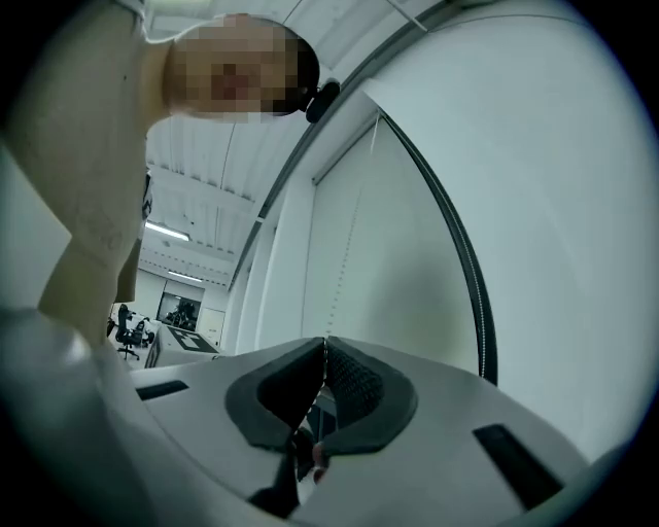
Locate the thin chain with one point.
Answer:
[344, 268]

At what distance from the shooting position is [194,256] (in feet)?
11.348

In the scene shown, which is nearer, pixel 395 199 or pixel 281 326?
pixel 395 199

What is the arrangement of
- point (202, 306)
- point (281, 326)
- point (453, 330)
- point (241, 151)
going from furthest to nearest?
point (202, 306) > point (241, 151) > point (281, 326) > point (453, 330)

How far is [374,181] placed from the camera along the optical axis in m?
0.669

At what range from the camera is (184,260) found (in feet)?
12.155

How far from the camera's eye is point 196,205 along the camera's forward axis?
6.192 feet

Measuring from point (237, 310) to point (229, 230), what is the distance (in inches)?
61.77

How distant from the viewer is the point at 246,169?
1.467m

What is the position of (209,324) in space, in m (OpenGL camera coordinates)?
(-4.155, -2.254, -4.551)

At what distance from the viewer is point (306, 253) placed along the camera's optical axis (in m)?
0.962

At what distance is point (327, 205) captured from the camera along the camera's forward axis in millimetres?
968

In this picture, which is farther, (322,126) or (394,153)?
(322,126)

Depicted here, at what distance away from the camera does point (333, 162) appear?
106.7 centimetres

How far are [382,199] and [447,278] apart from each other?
1.321ft

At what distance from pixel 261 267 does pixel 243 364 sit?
176.1 centimetres

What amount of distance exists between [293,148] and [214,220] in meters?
1.932

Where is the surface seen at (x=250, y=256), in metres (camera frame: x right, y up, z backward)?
(-1.428, 0.087, -2.767)
